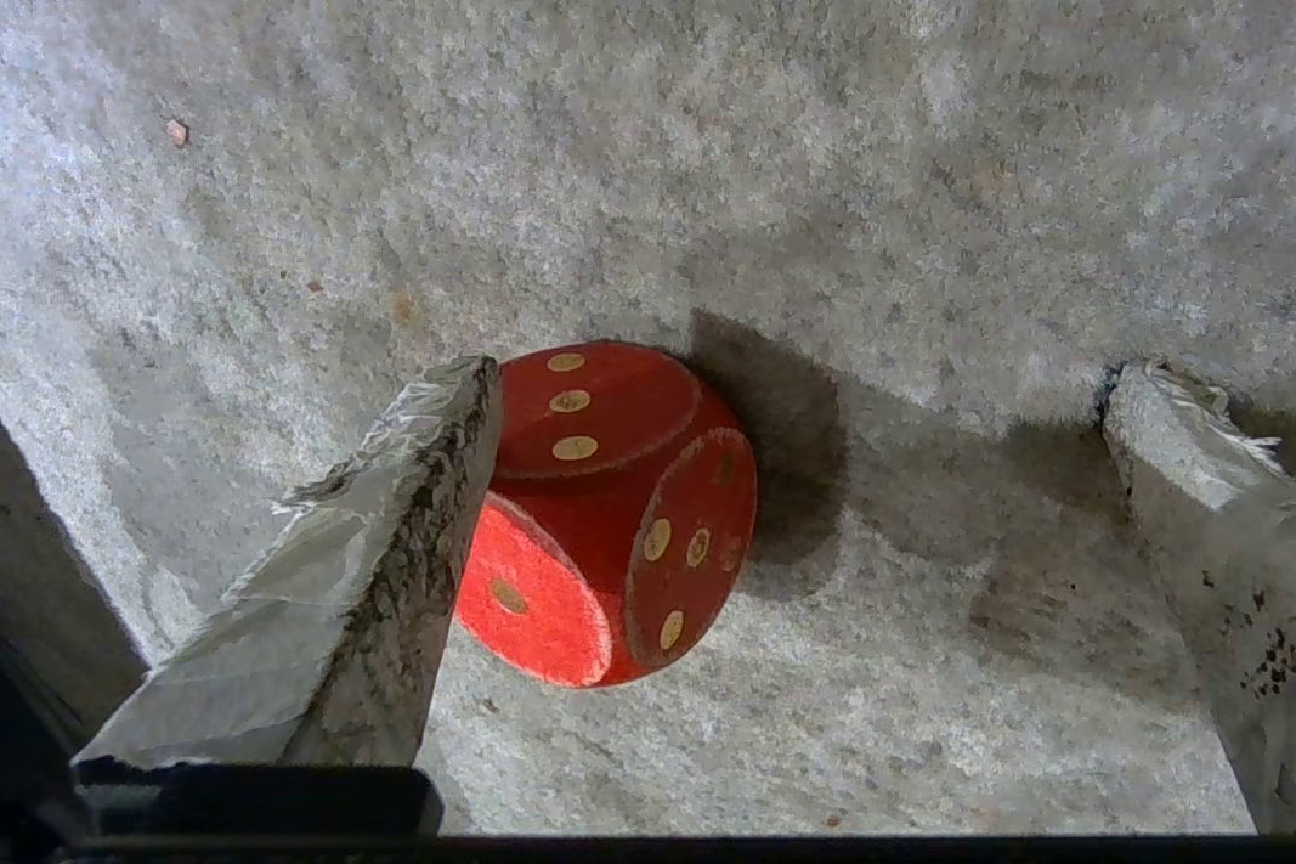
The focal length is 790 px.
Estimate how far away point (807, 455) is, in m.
0.154
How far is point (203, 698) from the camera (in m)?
0.067
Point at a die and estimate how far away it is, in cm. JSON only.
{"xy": [603, 510], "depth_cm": 12.2}
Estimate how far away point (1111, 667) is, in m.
0.145
